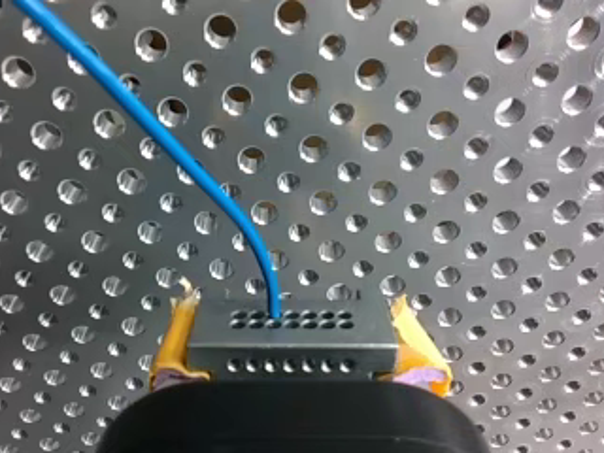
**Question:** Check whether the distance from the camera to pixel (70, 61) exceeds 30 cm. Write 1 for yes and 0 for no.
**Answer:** 0

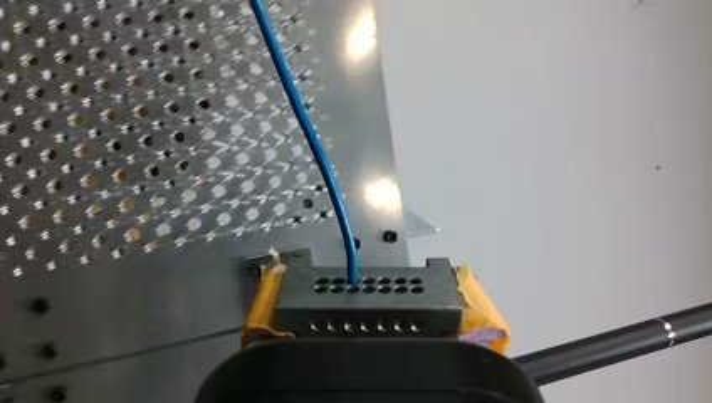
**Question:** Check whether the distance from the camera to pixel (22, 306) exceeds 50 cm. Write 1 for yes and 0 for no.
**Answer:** 0

